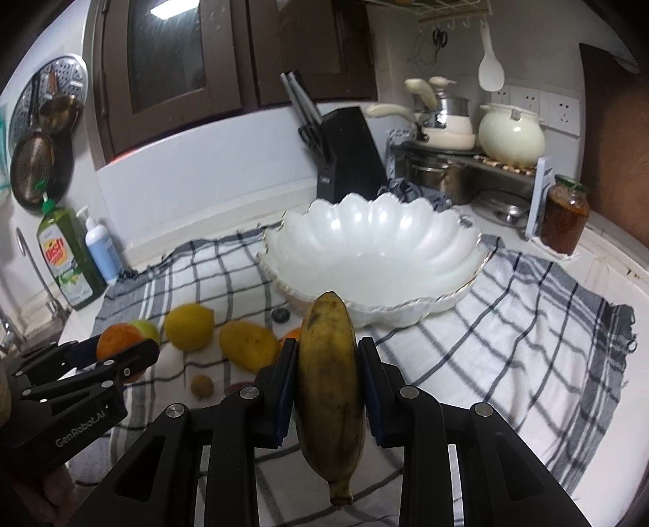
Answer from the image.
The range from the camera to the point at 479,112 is 50.0 cm.
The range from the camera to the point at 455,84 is 52.1 cm.
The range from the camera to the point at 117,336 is 12.4 cm.
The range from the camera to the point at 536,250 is 36.0 cm.
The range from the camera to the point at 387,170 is 63.3 cm.
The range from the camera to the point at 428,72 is 50.9 cm.
